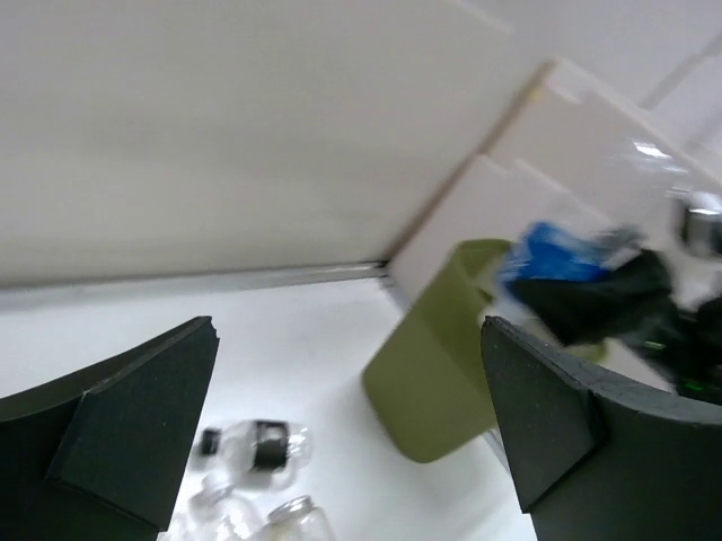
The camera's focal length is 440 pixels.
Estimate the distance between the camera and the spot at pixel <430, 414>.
64.7 cm
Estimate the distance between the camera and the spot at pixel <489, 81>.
77.7 cm
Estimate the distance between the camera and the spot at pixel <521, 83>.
83.0 cm
